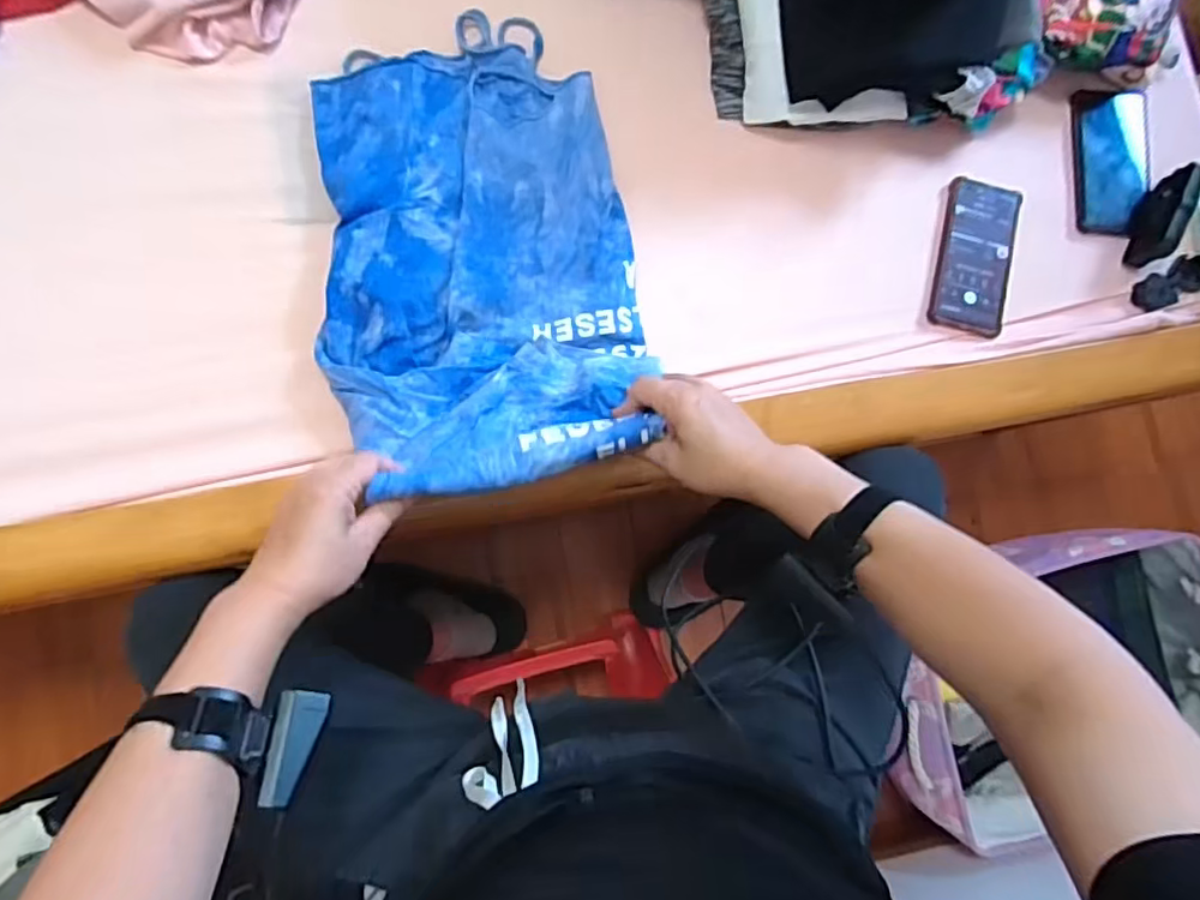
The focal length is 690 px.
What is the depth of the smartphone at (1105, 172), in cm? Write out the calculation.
Edges: (1109, 92), (1113, 236)
Physical size parallel to the image plane: about 15.8 cm
Size in pixels = sqrt((1113 - 1109)^2 + (236 - 92)^2) = 144 px
Distance from the camera = focal length * physical size / size in pixels = 690 * 15.8 / 144 = 75.7 cm
